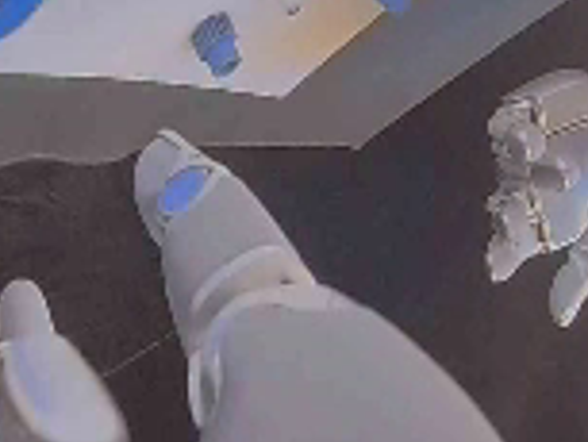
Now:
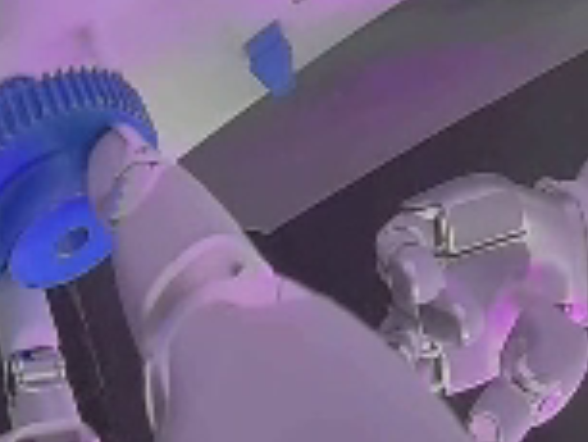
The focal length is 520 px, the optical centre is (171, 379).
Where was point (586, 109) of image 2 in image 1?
out of view
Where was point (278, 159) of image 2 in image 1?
[381, 73]
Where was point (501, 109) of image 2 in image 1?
[570, 11]
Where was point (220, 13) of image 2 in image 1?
out of view
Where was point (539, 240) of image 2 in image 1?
out of view
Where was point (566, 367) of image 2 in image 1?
out of view
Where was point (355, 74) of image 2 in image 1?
out of view
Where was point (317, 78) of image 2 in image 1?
out of view
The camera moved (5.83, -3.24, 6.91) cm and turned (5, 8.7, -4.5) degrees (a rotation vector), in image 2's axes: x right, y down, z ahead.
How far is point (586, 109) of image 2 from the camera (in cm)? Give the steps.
Same point in image 1: out of view, so can't triangulate
Depth by eye ≈ 50.3 cm
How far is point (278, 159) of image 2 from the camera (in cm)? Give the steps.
Same point in image 1: (381, 73)
Lens distortion: too large to triangulate
Depth by eye ≈ 44.7 cm
